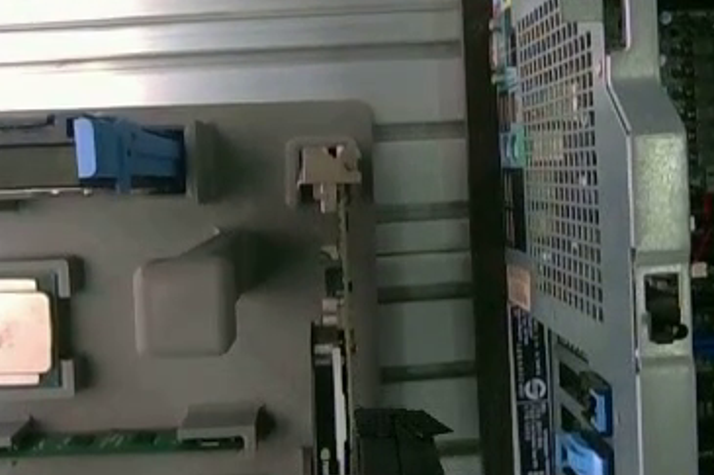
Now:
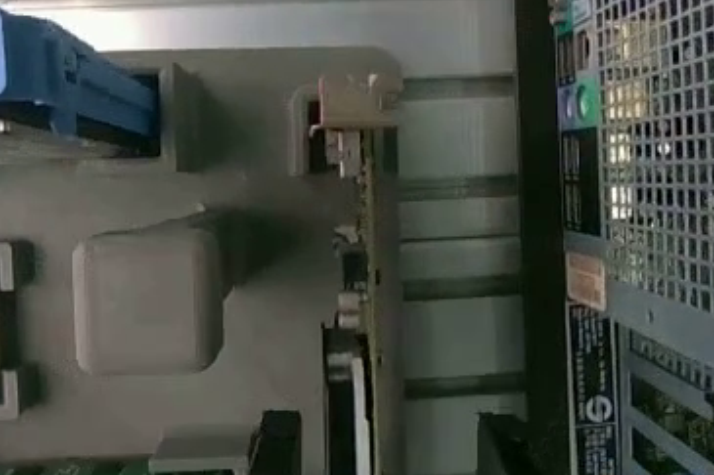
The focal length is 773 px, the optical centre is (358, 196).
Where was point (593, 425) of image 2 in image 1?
[531, 402]
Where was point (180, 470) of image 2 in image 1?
[202, 437]
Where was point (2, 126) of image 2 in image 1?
[86, 191]
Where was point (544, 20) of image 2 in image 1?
[487, 80]
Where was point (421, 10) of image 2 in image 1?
[391, 69]
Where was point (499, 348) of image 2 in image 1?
[457, 341]
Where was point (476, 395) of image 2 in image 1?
[438, 379]
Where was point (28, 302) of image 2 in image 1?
[79, 305]
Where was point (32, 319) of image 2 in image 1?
[83, 319]
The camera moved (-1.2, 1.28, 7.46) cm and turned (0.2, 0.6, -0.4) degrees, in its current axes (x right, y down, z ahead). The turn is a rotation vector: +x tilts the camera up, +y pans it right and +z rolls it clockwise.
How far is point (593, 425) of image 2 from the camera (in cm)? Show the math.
In image 1: (531, 402)
Lens distortion: small
With the camera's turn undone = (531, 402) rotated by (-0.2, -0.6, 0.4) degrees = (521, 406)
Shift in x = 521 - 593 = -72 px
Pixels from centre = 521 - 358 = 163 px
Depth = (focal length * move right - pixels from centre * move ahead) / shift = (773 * (-1.2) - 163 * 7.46) / (-72) = (-927.6 - 1215.98) / (-72) = -2143.58 / (-72) = 29.8 cm
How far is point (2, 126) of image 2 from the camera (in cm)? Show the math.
In image 1: (86, 191)
Lens distortion: small
With the camera's turn undone = (86, 191) rotated by (-0.2, -0.6, 0.4) degrees = (77, 192)
Shift in x = 77 - 2 = 75 px
Pixels from centre = 77 - 358 = -281 px
Depth = (focal length * move right - pixels from centre * move ahead) / shift = (773 * (-1.2) - (-281) * 7.46) / 75 = (-927.6 - (-2096.26)) / 75 = 1168.66 / 75 = 15.6 cm
